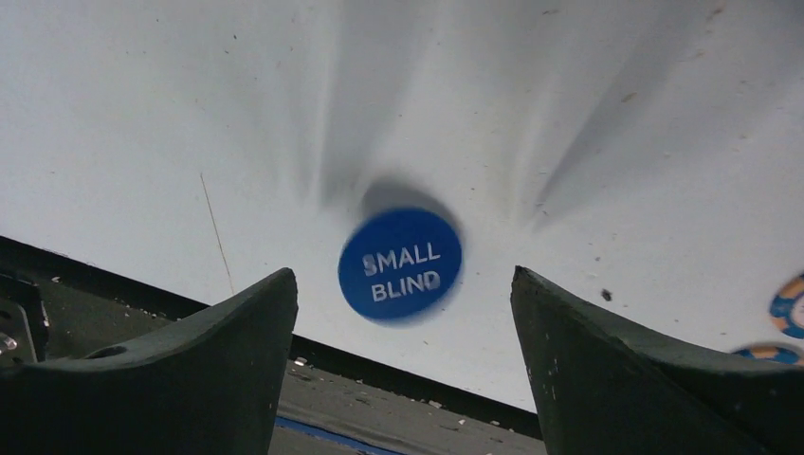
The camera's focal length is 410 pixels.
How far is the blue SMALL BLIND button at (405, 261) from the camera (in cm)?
16.9
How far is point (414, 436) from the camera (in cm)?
24.2
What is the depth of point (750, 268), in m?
0.156
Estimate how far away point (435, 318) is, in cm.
18.8
